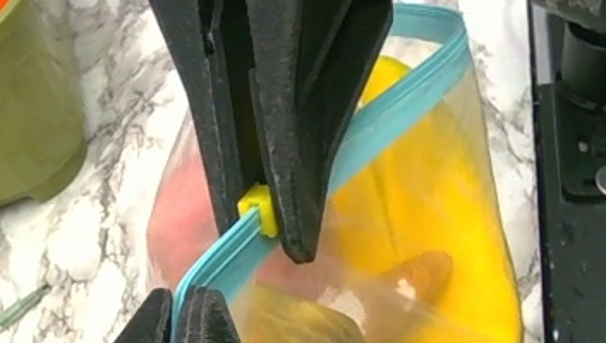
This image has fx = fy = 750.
I'm trying to tell which is farther from the camera, the spot at (538, 316) or the spot at (438, 117). The spot at (538, 316)
I'd like the distance from the camera to the spot at (93, 18). 74.6 cm
The spot at (112, 33) to the spot at (538, 316), how far? 47.9 cm
camera to the spot at (86, 318) distance pls 50.7 cm
in the picture how much farther away the spot at (112, 33) is than the spot at (62, 211) 14.7 cm
I'd like the distance from the camera to the spot at (543, 40). 59.9 cm
Judging from the image, how far is the spot at (93, 18) from the spot at (86, 318)? 35.8 cm
